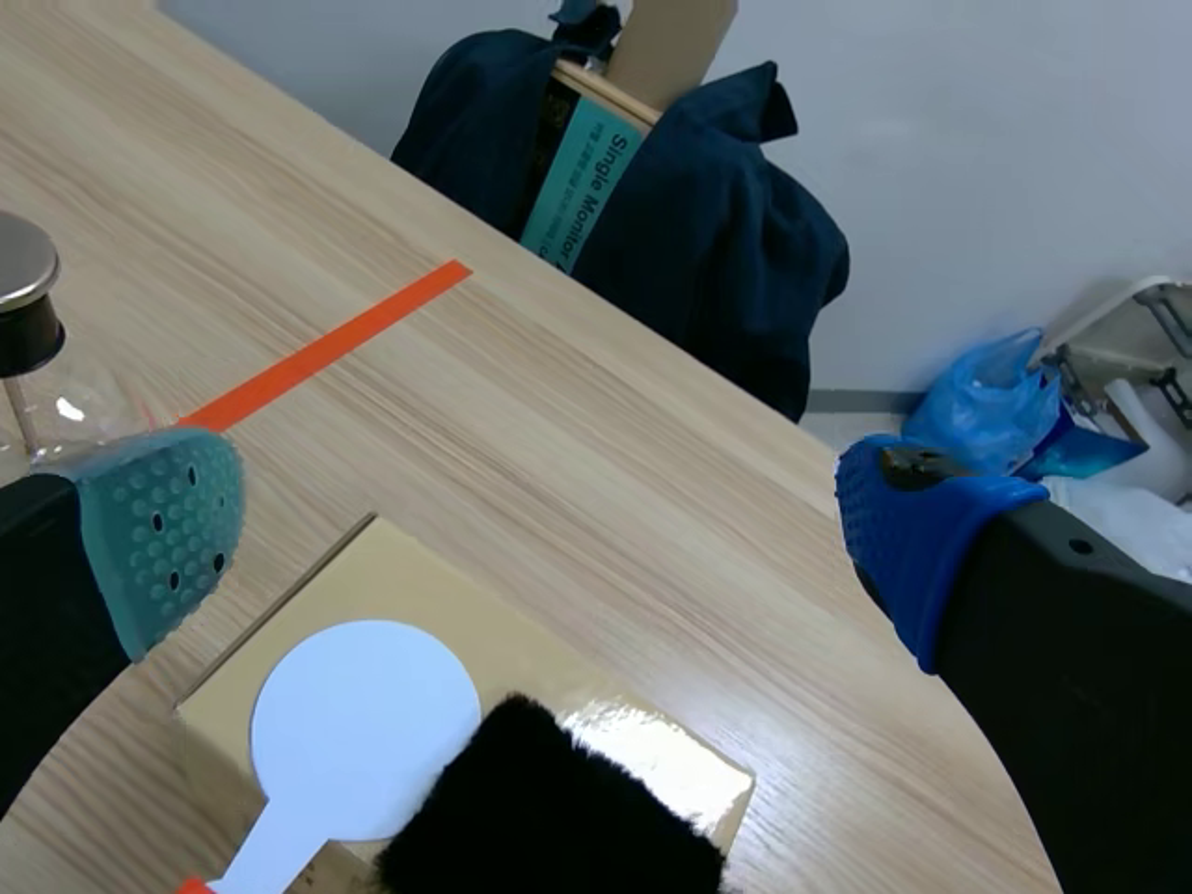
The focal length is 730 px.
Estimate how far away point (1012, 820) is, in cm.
41.4
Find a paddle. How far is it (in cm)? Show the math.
Location: (364, 723)
Endpoints: (254, 710), (404, 823)
Size in the image = √((404 − 254)² + (823 − 710)²) = 188 px
Real size ≈ 5.9 cm
Depth = focal length × real size ÷ size in the image = 730 × 5.9 ÷ 188 = 22.9 cm
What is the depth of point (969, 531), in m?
0.087
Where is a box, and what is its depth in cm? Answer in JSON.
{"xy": [371, 570], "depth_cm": 27.0}
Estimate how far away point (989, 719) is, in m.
0.084
